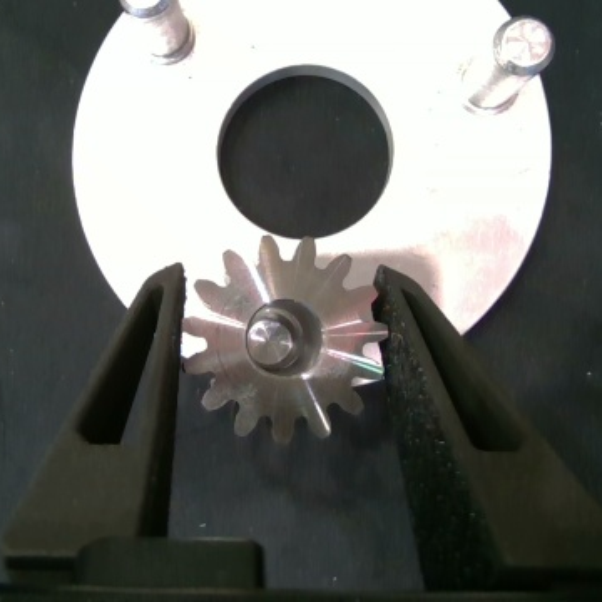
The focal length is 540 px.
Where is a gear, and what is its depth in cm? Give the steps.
Position in the image: (290, 331)
Edge pixels: (281, 442), (288, 261)
Size in the image = √((288 − 281)² + (442 − 261)²) = 181 px
Real size ≈ 3.8 cm
Depth = focal length × real size ÷ size in the image = 540 × 3.8 ÷ 181 = 11.3 cm
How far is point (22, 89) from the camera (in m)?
0.169
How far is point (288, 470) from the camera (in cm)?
16.4
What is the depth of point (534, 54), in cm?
12.8
